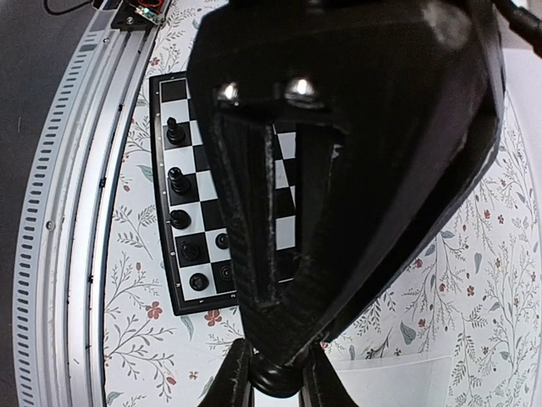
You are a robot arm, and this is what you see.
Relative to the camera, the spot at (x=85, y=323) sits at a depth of 0.251m.
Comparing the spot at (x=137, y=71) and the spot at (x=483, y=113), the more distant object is the spot at (x=137, y=71).
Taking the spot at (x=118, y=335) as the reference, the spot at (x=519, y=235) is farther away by 0.120m.
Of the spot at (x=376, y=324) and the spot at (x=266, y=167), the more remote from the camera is the spot at (x=376, y=324).
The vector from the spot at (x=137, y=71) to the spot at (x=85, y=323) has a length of 0.319m.
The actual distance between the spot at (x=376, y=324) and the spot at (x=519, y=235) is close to 0.332m.
